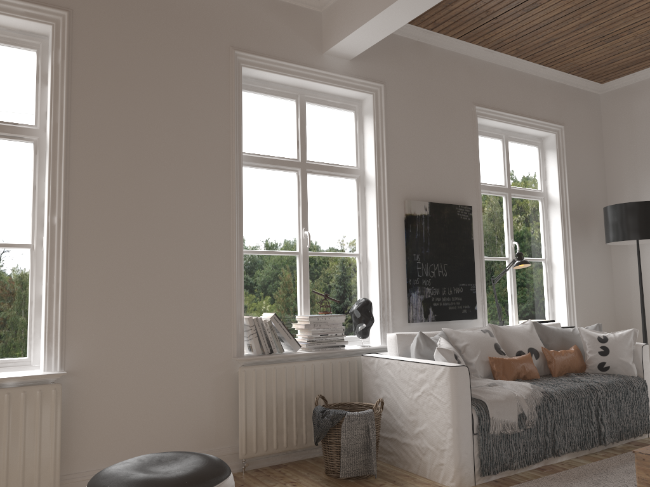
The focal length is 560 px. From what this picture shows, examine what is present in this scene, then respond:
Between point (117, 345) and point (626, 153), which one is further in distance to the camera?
point (626, 153)

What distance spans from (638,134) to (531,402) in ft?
11.3

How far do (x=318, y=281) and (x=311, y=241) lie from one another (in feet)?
0.94

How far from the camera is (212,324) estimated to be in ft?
11.0

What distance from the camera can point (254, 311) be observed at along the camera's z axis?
3717 millimetres

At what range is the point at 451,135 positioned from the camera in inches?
179

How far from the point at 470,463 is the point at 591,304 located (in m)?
3.01

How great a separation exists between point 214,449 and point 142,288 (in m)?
1.03

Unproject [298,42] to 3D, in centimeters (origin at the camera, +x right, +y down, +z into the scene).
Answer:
(-18, -137, 385)

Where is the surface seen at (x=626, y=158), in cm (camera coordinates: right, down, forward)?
(295, -83, 549)

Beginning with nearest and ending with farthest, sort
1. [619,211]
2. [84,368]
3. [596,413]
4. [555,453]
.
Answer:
[84,368] < [555,453] < [596,413] < [619,211]

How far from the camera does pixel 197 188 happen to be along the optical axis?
3367 mm

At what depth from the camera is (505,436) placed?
3.11 metres

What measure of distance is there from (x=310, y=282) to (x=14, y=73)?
7.18 ft

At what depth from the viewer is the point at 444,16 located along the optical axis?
421 centimetres

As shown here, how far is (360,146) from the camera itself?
427 centimetres

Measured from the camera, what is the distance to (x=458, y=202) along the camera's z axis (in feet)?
14.9

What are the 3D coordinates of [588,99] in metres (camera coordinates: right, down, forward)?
(2.64, -1.44, 5.64)

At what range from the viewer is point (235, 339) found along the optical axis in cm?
339

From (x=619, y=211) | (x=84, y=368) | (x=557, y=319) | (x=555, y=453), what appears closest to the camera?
(x=84, y=368)

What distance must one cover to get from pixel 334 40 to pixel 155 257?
6.21ft

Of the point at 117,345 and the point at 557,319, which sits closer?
the point at 117,345
